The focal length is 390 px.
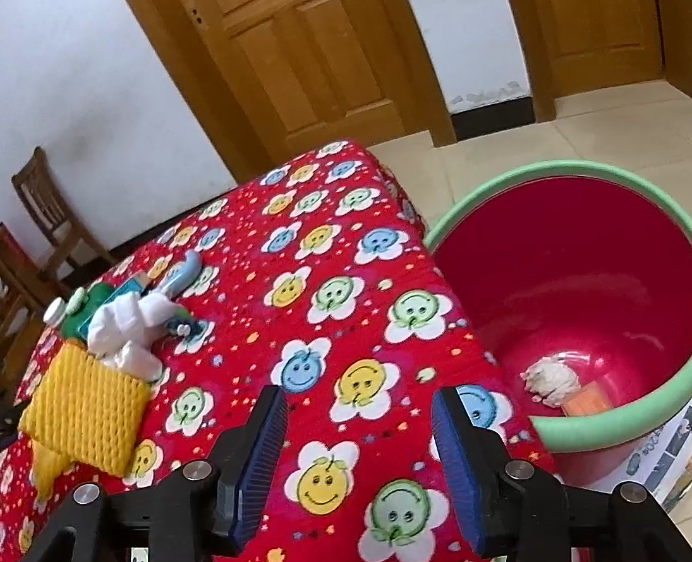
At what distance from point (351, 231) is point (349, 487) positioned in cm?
19.0

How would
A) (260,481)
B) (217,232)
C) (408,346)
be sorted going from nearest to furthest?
(260,481) < (408,346) < (217,232)

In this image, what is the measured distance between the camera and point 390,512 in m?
0.14

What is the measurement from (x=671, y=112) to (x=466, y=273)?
1632mm

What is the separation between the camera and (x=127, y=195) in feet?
5.87

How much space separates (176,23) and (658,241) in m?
1.77

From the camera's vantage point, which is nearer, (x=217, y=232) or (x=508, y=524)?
(x=508, y=524)

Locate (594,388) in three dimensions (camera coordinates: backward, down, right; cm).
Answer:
(-34.4, 11.3, 26.4)

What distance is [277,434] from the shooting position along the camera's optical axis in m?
0.10

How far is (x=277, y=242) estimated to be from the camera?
0.34 m

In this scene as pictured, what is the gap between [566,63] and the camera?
53.61 inches

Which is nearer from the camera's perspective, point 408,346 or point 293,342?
point 408,346

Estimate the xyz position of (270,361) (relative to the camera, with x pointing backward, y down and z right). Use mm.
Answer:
(-235, 50, -47)

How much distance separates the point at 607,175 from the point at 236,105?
1728 millimetres

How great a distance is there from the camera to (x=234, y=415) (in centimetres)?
21.7

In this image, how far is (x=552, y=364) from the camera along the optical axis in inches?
15.74

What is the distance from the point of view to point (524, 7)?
106.3 cm

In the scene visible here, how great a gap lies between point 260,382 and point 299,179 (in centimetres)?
25.6

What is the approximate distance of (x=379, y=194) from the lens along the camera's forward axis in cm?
32.5

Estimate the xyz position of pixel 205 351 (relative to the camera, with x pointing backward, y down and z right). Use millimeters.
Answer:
(-270, 51, -104)

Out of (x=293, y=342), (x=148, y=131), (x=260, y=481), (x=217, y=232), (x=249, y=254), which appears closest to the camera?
(x=260, y=481)

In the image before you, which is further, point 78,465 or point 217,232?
point 217,232

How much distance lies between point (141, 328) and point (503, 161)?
1332 millimetres
